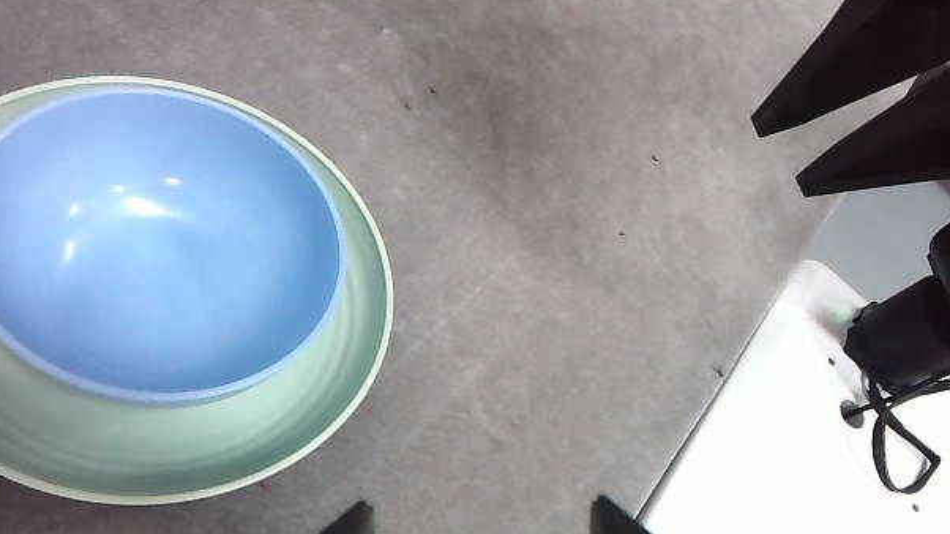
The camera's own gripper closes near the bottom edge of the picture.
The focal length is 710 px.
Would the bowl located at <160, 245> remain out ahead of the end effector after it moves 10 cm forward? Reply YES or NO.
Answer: YES
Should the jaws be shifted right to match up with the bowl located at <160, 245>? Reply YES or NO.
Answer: NO
